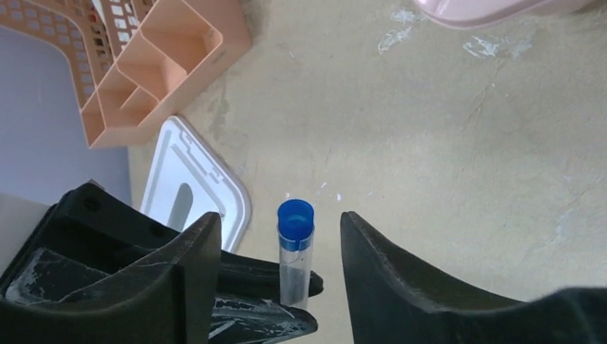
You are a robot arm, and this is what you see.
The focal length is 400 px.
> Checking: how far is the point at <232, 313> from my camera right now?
16.8 centimetres.
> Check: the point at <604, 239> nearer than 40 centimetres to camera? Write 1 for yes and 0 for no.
1
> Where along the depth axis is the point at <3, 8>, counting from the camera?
58.5 centimetres.
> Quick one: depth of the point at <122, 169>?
76.9 centimetres.
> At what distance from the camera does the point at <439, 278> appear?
8.6 centimetres.
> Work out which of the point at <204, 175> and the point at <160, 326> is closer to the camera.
The point at <160, 326>.
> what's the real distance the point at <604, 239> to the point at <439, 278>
24.0 centimetres.
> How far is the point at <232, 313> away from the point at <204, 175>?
38.3 centimetres.
